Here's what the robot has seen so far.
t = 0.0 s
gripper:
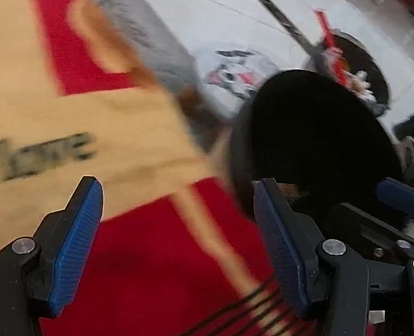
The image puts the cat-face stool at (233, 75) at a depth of 72 cm.
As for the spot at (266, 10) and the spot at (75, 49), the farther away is the spot at (266, 10).
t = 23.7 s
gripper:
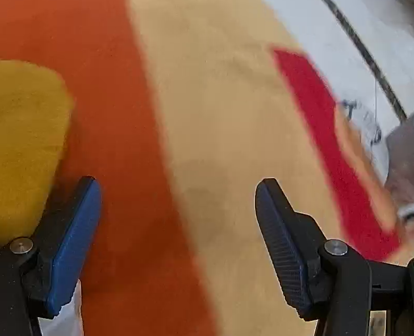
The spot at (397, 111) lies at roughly 111 cm from the camera.
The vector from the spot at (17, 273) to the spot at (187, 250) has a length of 7 cm.
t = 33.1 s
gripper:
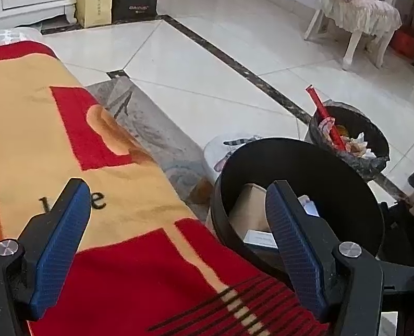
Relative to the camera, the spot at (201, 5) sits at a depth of 227 cm.
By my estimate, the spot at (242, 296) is 23 cm from the camera.
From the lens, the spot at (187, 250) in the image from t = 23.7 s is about 13 cm away.
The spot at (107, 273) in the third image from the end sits 15 cm from the camera.
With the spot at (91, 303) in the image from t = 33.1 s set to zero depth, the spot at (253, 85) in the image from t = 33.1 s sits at 128 cm.
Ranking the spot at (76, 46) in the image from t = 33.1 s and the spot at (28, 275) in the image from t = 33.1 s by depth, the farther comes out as the spot at (76, 46) in the image from t = 33.1 s.
